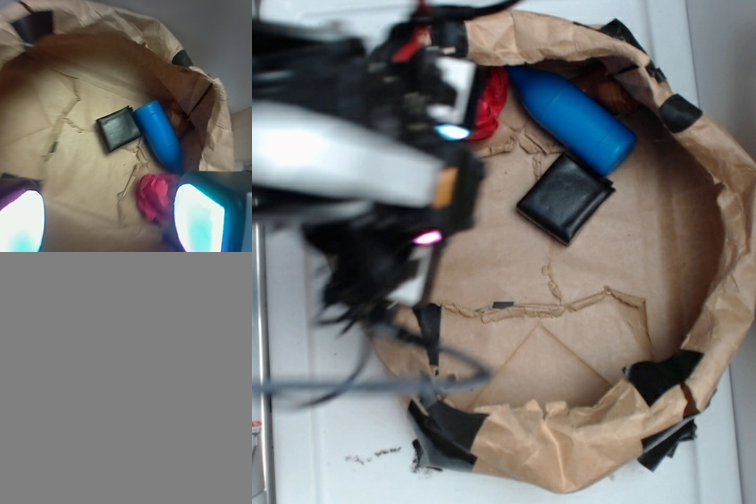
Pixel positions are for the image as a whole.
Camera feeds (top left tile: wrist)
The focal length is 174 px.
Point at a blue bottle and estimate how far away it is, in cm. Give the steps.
Pixel: (161, 135)
Edge pixels: (149, 146), (175, 133)
Size in the image = √((175 − 149)² + (146 − 133)²) = 29 px
Physical size ≈ 4.0 cm
Depth = focal length × physical size / size in the image = 174 × 4.0 / 29 = 24.0 cm
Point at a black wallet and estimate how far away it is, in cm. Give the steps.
Pixel: (118, 128)
Edge pixels: (101, 137), (135, 121)
Size in the image = √((135 − 101)² + (137 − 121)²) = 38 px
Physical size ≈ 5.5 cm
Depth = focal length × physical size / size in the image = 174 × 5.5 / 38 = 25.2 cm
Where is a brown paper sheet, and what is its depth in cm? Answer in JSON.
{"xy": [47, 152], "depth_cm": 23.8}
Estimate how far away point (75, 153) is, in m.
0.248
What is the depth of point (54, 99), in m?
0.258
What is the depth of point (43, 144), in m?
0.240
